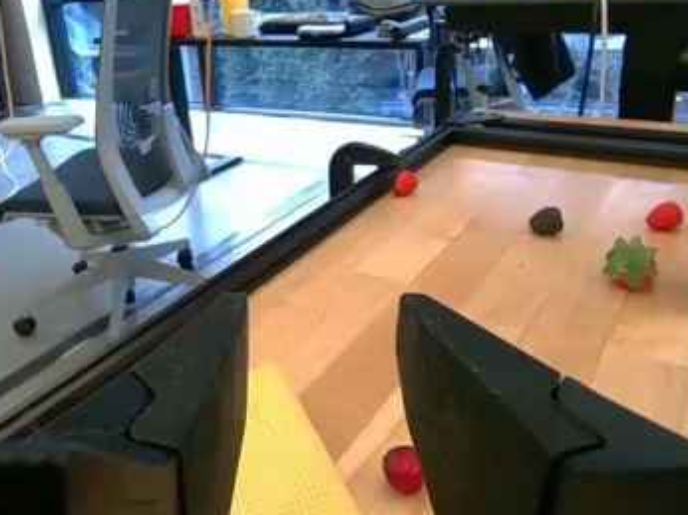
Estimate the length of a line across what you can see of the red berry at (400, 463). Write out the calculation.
Real size: about 2.3 cm
Edges: (395, 446), (409, 493)
Size in the image = sqrt((409 - 395)^2 + (493 - 446)^2) = 49 px
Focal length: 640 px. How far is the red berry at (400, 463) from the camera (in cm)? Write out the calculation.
Distance from the camera = focal length * real size / size in the image = 640 * 2.3 / 49 = 30.0 cm
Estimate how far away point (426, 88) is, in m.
3.141
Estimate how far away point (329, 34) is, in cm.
217.2
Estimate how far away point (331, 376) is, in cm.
40.3
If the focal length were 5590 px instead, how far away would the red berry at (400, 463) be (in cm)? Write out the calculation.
Distance from the camera = focal length * real size / size in the image = 5590 * 2.3 / 49 = 262.4 cm
